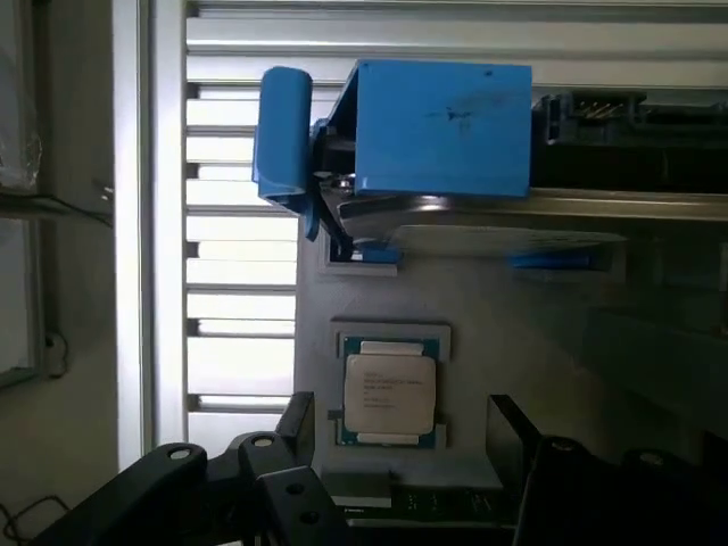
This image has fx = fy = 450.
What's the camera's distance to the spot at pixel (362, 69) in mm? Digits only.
67
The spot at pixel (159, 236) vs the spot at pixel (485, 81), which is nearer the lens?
spot at pixel (485, 81)
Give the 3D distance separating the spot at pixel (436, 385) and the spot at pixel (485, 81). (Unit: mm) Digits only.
176
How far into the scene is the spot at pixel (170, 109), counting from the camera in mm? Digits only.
225
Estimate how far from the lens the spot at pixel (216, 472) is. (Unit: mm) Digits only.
100
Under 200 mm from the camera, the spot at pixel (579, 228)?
Yep
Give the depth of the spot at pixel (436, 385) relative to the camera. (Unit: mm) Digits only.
221
